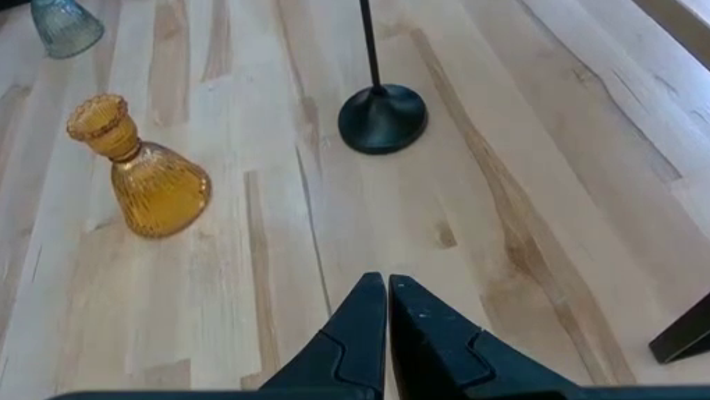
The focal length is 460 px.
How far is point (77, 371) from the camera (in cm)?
28.2
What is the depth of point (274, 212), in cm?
32.1
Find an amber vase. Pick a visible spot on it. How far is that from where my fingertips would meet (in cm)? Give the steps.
Where the fingertips would meet: at (394, 301), depth ≈ 10.9 cm
Amber vase: at (160, 183), depth ≈ 31.3 cm
Forward = object depth - fingertip depth = 31.3 - 10.9 = 20.4 cm
Right of the fingertips ≈ -14.2 cm
Down from the fingertips ≈ -4.6 cm
Total distance = √(forward² + right² + down²) = √(20.4² + (-14.2)² + (-4.6)²) = 25.3 cm
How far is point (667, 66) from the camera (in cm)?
32.8
